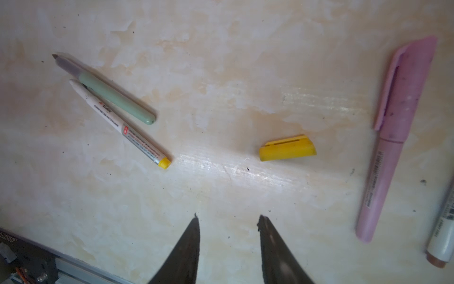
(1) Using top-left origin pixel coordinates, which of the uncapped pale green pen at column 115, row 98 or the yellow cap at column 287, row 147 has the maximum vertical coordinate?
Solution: the yellow cap
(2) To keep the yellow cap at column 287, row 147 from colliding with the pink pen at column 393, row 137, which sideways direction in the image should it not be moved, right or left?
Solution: right
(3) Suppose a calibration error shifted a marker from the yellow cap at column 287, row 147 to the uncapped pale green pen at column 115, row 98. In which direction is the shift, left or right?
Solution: left
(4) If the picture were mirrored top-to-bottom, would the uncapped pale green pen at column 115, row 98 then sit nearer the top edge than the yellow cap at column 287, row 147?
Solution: no
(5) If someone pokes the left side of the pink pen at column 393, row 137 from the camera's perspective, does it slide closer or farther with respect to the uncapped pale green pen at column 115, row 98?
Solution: farther
